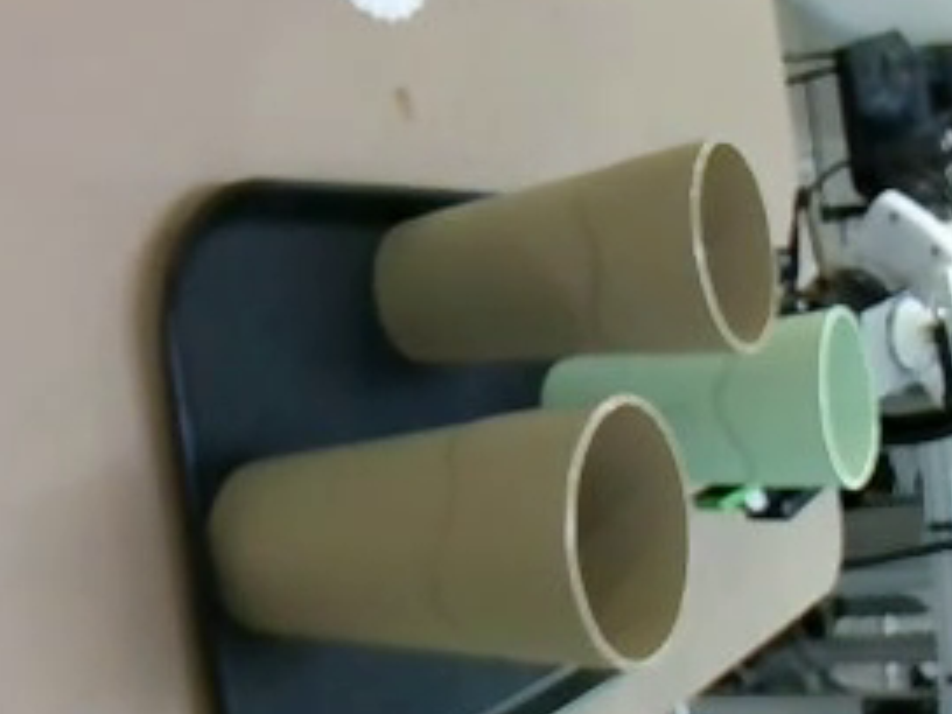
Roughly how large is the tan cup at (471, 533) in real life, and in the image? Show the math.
Physical size ≈ 16.7 cm
Endpoints: (211, 533), (687, 533)
Apparent size = 687 - 211 = 476 px
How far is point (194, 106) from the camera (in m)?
0.465
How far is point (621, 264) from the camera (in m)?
0.476
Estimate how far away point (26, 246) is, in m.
0.394
